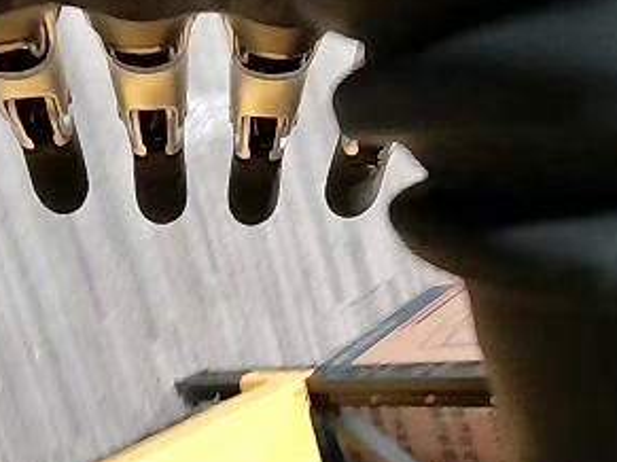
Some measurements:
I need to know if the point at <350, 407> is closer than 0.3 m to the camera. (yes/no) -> no
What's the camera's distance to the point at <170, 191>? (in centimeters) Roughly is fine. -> 18 cm
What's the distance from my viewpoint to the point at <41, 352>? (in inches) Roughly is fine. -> 25 in
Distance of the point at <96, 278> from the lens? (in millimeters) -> 705 mm
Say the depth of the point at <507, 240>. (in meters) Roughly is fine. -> 0.06 m
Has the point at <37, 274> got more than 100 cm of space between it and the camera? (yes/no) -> no
